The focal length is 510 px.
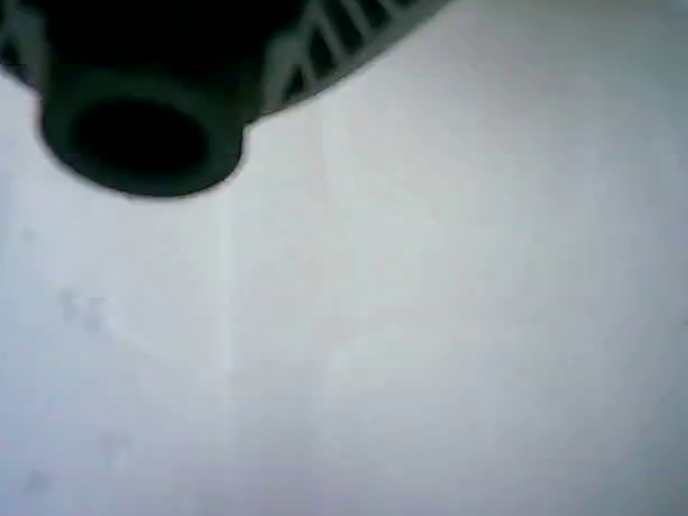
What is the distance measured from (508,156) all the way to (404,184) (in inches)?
1.68

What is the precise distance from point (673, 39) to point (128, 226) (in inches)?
8.84

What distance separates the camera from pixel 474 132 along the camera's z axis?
0.200m

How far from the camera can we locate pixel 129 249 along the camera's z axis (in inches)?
8.54

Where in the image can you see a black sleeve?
(143, 131)

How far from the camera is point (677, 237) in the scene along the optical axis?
21.5cm

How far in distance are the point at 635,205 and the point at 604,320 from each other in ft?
0.172

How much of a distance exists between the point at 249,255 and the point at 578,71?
0.148 metres

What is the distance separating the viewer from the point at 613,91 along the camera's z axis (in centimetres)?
19.5

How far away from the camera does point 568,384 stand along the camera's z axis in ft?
0.784

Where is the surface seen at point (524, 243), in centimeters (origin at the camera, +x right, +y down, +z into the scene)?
(7.6, -0.6, 21.6)

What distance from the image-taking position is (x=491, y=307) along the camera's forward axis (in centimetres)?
22.6

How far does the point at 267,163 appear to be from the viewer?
8.05 inches

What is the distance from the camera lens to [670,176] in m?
0.206

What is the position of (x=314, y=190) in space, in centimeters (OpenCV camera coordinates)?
(-1.2, -2.8, 20.8)
